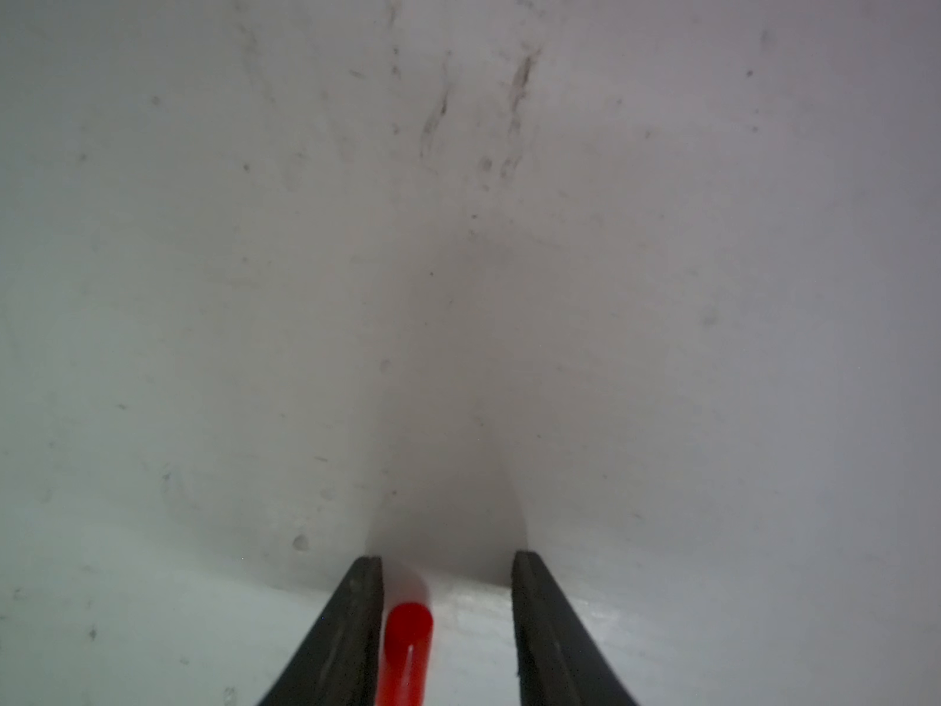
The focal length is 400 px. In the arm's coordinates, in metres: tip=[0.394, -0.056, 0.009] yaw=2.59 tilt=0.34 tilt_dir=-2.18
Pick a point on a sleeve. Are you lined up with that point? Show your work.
Sleeve: at (407, 641)
Spot straight below the gripper: (452, 570)
Gap right in the picture ≈ -0.011 m
Gap up in the picture ≈ -0.015 m
Picture right, in the arm's axes = (cos(yaw), sin(yaw)) = (cos(2.59), sin(2.59)) = (-0.852, 0.524)
Picture up, in the arm's axes = (-sin(yaw), cos(yaw)) = (-0.524, -0.852)
Move = gap right × picture right + gap up × picture up = -0.011 × (-0.852, 0.524) + (-0.015) × (-0.524, -0.852) = (0.017, 0.007) m
New position = tip + move = (0.394, -0.056) + (0.017, 0.007) = (0.411, -0.049) m
Length of the move = √(0.017² + 0.007²) = 0.018 m
Lined up (within 0.02 m)? 0.018 < 0.02, so yes
